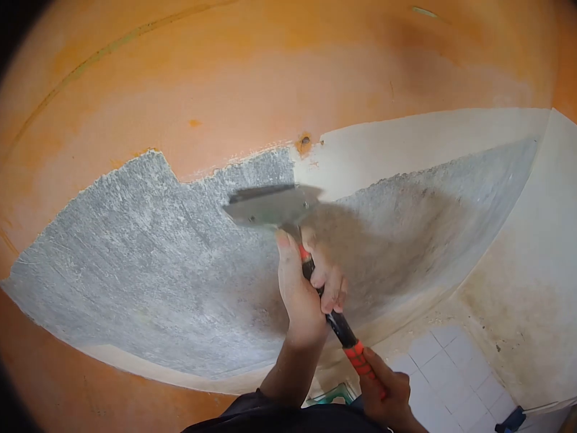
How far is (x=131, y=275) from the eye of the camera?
252mm

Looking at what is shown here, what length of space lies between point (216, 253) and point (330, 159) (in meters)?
0.191

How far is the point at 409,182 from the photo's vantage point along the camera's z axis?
327mm

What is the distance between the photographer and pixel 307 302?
0.210m

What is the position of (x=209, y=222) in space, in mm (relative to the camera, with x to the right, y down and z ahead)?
(-94, 6, 251)

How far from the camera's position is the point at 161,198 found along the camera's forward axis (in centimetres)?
20.8

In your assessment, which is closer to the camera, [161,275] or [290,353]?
[290,353]

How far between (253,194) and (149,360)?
60.3 centimetres

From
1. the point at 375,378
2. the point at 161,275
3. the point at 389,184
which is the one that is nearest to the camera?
the point at 375,378

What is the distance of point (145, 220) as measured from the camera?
216 mm

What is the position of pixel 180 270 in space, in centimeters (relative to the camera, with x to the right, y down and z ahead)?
(-15.5, 7.5, 28.3)

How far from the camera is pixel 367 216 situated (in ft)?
1.127

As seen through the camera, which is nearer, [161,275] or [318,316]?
[318,316]

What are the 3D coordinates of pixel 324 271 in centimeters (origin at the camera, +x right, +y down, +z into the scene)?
(3.5, 5.5, 21.8)

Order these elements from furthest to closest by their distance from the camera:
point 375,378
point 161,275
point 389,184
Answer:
1. point 389,184
2. point 161,275
3. point 375,378

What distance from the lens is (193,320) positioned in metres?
0.374

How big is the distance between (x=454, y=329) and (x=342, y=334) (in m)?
2.317

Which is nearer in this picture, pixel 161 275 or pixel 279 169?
pixel 279 169

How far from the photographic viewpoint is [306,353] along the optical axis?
0.247m

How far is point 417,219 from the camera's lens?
416 mm

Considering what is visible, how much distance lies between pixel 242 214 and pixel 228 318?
291 millimetres

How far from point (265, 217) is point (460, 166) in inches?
16.21

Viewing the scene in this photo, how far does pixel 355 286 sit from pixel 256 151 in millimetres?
425
